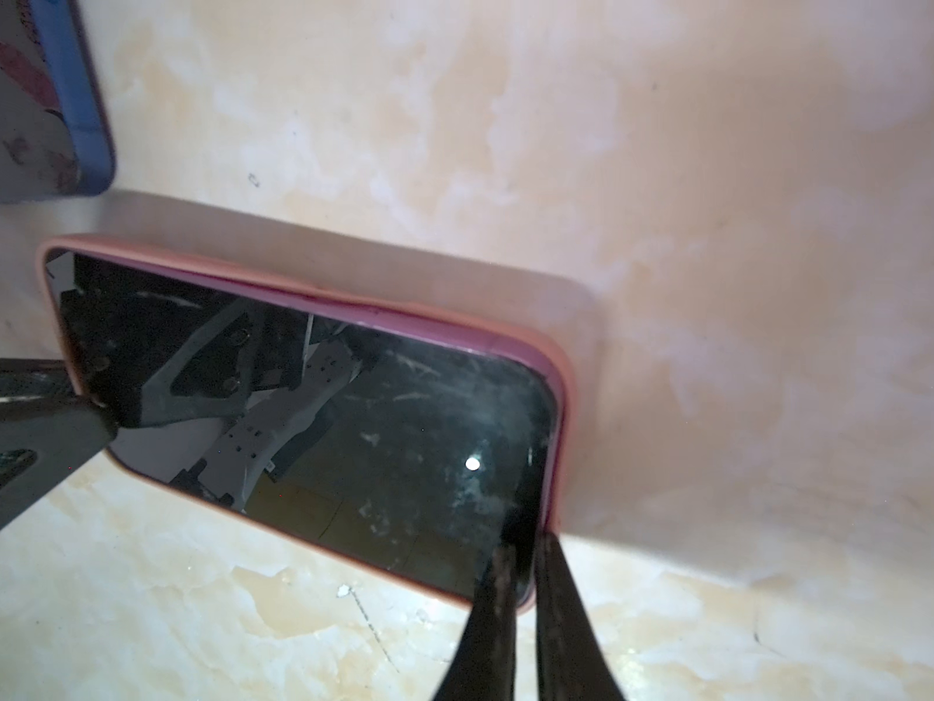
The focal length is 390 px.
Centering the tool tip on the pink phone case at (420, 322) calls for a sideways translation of 2.1 cm left.
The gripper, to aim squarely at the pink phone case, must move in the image up.
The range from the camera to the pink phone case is 8.5 cm.
